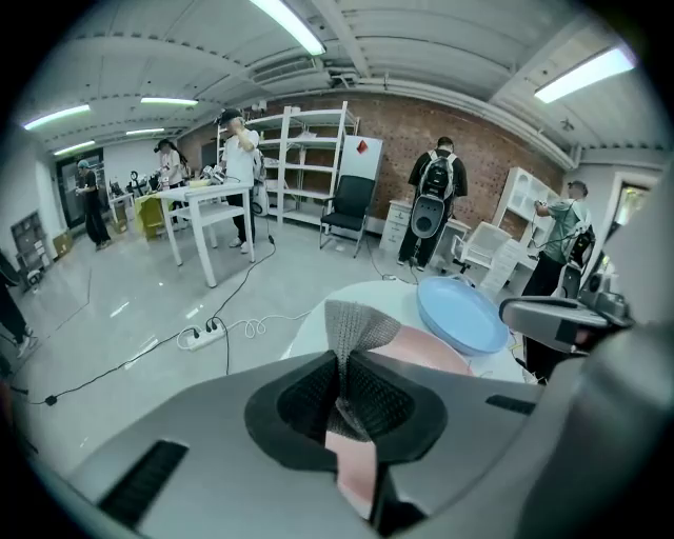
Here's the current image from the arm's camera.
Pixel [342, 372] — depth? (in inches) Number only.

3.6

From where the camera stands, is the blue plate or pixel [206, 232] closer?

blue plate

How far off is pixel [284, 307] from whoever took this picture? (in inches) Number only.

44.8

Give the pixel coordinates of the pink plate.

[427, 353]

